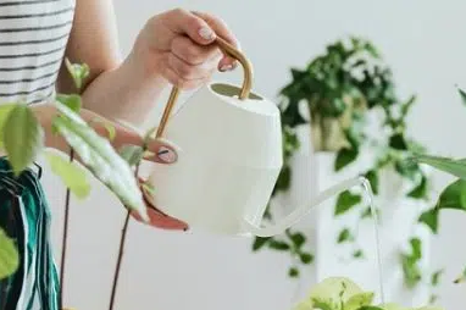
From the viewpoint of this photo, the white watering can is 1.58m away.
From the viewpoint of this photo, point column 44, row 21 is 2.11m away.
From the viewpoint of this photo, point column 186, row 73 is 1.88m away.
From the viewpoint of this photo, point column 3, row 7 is 2.08m away.
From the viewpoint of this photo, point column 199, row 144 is 1.58m away.
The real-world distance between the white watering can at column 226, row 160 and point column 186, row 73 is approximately 0.33m.
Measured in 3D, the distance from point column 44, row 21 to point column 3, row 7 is 0.05m.
